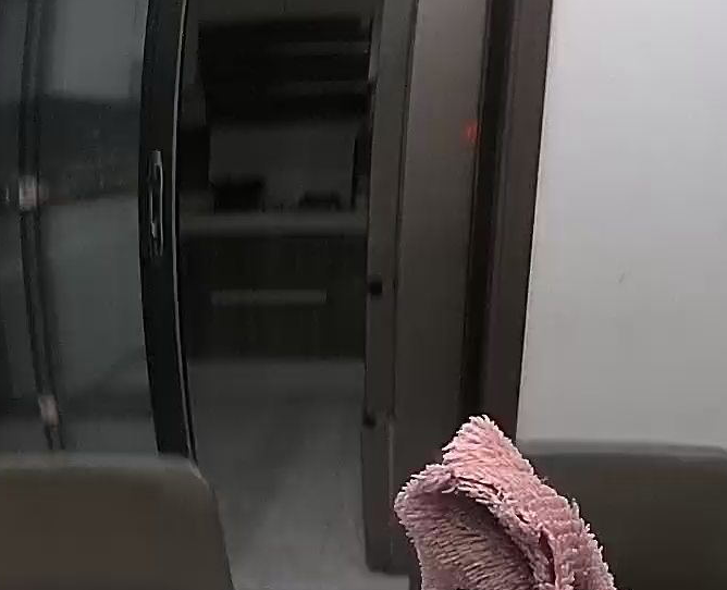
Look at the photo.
Q1. Is the point at (86,22) less than 0.62 meters from the camera? (Y/N)
A1. N

Q2. Is the point at (679,139) less than 2 meters from the camera? (Y/N)
A2. Y

Q3. Is the point at (464,78) less than 1 meter from the camera? (Y/N)
A3. N

Q4. Is the point at (439,196) less than 4 meters from the camera? (Y/N)
A4. Y

Q5. Is the point at (223,302) less than 5.5 meters from the camera? (Y/N)
A5. Y

Q6. Is the point at (615,240) less than 2 meters from the camera? (Y/N)
A6. Y

Q7. Work out how far the point at (179,186) is from the camera's viewpoint. Round it. Tell me briefly.
A7. Roughly 1.4 meters.

